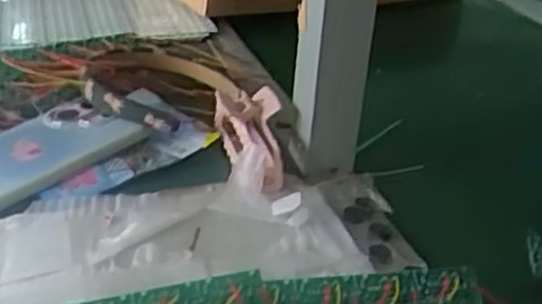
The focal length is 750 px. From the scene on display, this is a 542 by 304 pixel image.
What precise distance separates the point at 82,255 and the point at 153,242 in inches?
1.74

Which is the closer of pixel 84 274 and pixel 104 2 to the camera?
pixel 84 274

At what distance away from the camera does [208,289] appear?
0.400 meters

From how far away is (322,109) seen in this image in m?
0.543

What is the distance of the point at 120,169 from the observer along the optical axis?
0.541 metres

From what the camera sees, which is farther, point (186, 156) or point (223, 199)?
point (186, 156)

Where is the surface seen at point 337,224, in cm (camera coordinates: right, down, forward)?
(4.4, 4.9, 50.3)

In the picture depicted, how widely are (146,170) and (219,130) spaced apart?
0.252 ft

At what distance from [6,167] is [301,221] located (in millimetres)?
212

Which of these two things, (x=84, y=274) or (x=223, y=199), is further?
(x=223, y=199)

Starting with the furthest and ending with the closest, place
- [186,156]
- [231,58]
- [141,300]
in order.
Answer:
[231,58] → [186,156] → [141,300]

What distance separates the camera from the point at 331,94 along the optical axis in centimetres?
54.1

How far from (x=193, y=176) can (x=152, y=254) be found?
91 mm

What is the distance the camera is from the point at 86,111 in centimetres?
58.7

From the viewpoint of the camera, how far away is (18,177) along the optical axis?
0.513 meters

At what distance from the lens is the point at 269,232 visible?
486 millimetres

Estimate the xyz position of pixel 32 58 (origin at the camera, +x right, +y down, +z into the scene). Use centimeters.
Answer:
(-20.6, -8.1, 64.1)

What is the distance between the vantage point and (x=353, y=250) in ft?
1.561

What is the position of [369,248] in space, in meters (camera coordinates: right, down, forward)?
(0.063, 0.062, 0.481)

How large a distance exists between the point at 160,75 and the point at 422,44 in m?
0.401

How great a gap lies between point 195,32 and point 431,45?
323mm

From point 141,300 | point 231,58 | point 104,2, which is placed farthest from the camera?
point 104,2

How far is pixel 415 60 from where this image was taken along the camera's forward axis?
94.2 cm
